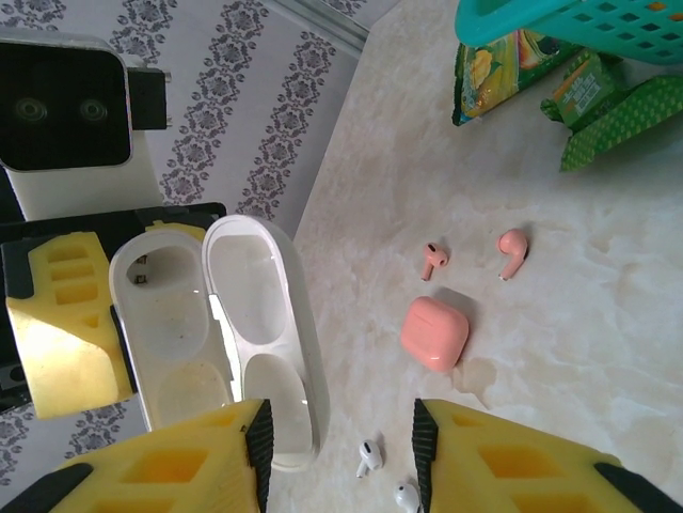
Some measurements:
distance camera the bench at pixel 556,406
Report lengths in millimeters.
~212 mm
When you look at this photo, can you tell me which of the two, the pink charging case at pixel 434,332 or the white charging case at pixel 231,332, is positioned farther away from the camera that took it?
The pink charging case
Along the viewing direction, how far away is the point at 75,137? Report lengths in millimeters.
~145 mm
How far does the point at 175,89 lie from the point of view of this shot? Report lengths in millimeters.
~689 mm
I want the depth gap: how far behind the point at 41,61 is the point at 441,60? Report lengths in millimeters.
~319 mm
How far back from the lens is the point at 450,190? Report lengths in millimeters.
~357 mm
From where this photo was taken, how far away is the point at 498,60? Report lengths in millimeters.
~314 mm
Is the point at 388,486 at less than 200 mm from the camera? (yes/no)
No
